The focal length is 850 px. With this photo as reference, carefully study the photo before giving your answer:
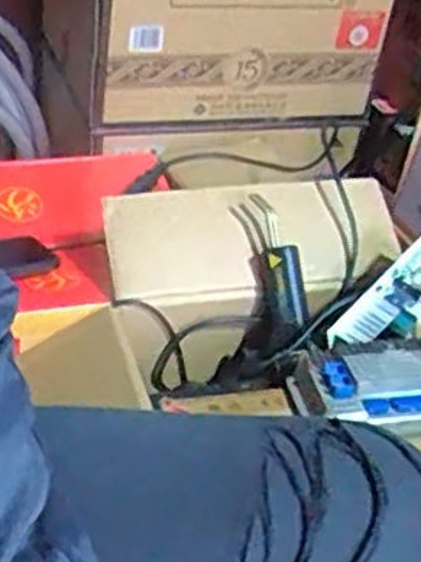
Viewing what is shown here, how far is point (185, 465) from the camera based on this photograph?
1.219 ft

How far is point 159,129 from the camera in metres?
1.02

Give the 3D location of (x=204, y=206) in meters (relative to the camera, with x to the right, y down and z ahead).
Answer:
(-0.006, -0.076, 0.864)

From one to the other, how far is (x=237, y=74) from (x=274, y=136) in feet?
0.29

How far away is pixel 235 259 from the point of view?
32.71 inches

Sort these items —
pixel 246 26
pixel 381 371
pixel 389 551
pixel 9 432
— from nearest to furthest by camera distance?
pixel 9 432 → pixel 389 551 → pixel 381 371 → pixel 246 26

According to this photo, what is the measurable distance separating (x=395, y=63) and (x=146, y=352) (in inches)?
20.15

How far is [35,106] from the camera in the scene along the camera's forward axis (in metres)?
1.20

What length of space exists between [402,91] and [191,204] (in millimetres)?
373

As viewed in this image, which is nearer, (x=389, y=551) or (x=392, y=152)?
(x=389, y=551)

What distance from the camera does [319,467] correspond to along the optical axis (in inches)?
14.63

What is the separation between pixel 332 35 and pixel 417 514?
0.76 m

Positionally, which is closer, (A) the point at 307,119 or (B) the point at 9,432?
(B) the point at 9,432

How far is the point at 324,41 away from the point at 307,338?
0.41m

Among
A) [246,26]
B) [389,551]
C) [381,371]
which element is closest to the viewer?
[389,551]

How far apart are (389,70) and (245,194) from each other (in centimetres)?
35.3

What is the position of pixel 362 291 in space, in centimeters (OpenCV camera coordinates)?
(14.3, 1.0, 82.0)

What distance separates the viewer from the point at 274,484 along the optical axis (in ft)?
1.19

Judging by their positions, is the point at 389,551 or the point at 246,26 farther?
the point at 246,26

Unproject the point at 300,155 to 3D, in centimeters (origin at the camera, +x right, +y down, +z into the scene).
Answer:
(10.9, -15.4, 105.6)

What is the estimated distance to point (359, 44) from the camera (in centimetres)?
103.0

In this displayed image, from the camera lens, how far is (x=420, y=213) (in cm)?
99.9

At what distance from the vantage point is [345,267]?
2.798 feet
